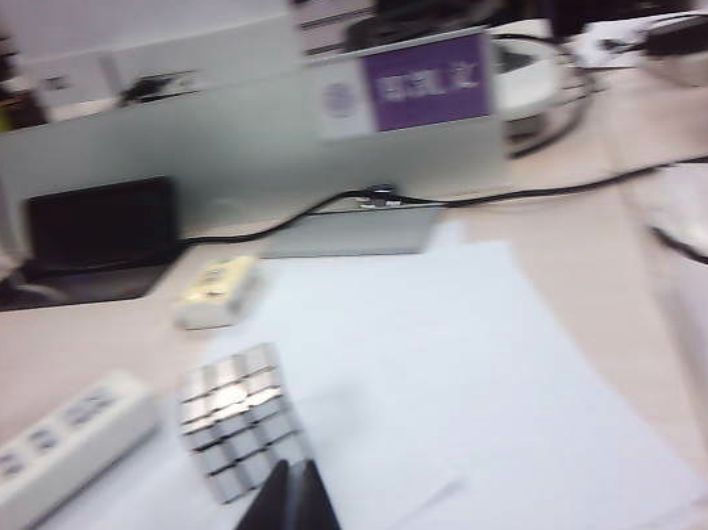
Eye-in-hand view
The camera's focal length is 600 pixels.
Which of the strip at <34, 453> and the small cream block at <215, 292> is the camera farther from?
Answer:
small cream block
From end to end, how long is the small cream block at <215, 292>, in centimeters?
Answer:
8.6
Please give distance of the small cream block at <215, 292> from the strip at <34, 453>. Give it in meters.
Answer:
0.190
